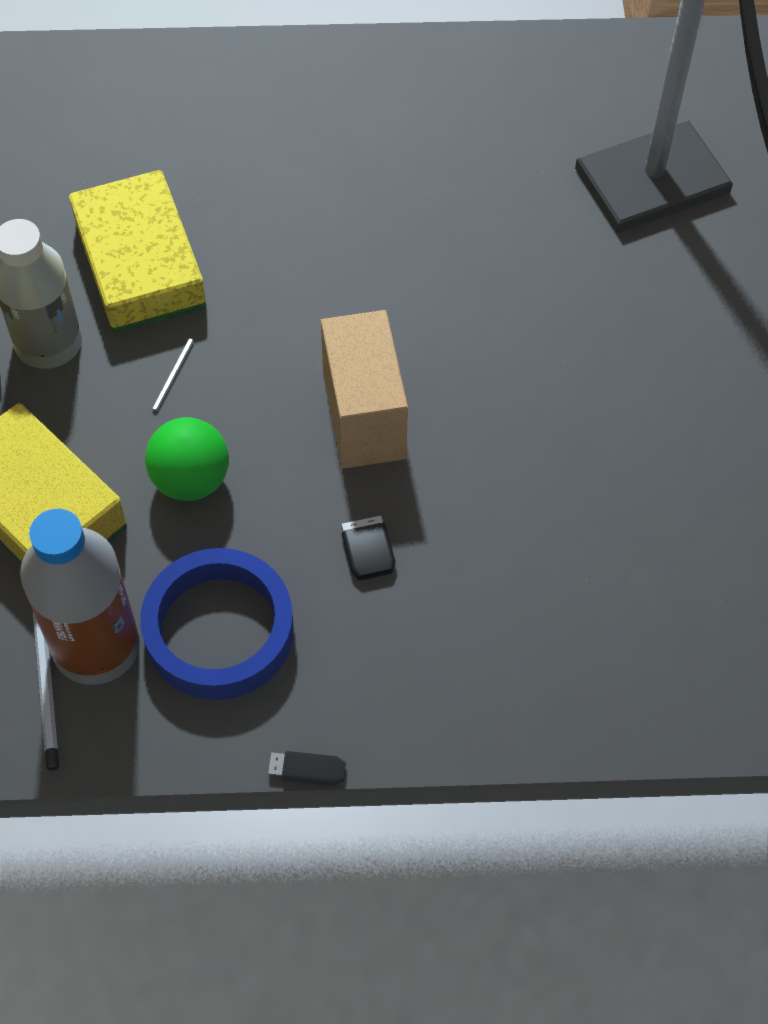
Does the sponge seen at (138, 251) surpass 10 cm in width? no
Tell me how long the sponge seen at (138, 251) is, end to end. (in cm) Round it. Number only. 11
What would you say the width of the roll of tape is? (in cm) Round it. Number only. 10
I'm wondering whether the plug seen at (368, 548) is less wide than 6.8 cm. yes
